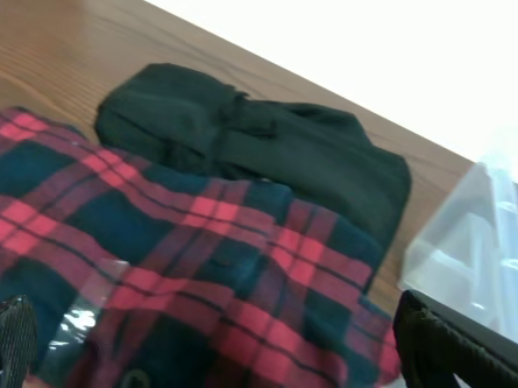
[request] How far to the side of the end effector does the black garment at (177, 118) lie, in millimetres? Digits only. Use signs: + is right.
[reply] -25
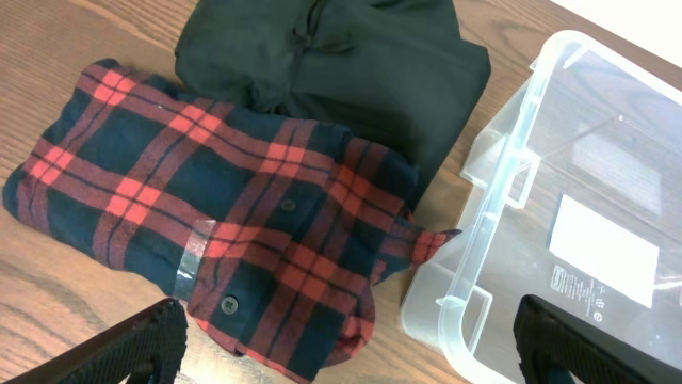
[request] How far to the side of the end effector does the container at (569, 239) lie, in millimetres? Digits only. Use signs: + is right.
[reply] 238
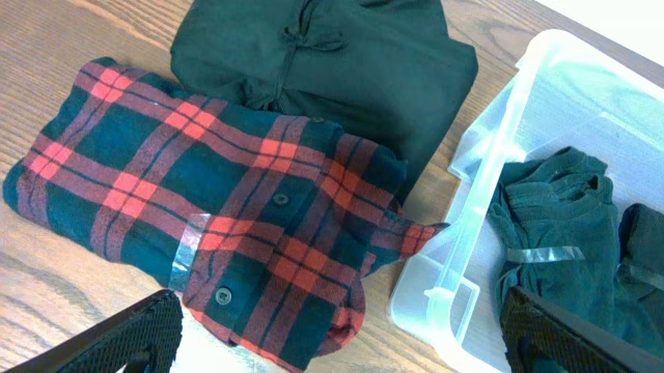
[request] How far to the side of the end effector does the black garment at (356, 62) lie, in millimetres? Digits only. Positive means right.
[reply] 22
